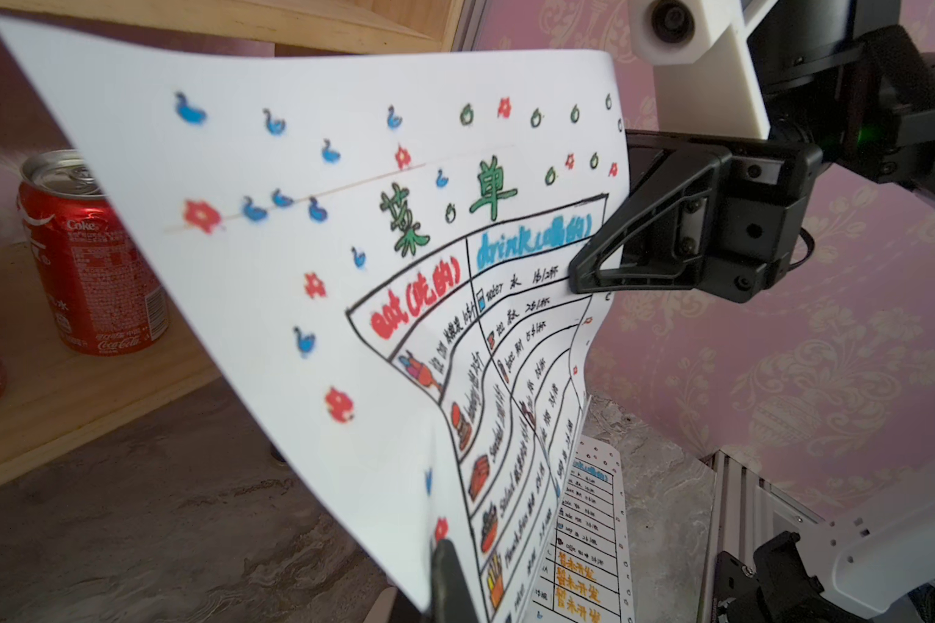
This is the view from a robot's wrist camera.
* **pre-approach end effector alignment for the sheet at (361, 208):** left by 0.02 m and up by 0.07 m
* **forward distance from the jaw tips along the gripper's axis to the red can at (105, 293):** 0.17 m
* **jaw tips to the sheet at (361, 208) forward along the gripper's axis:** 0.03 m
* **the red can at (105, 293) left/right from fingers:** left by 0.20 m
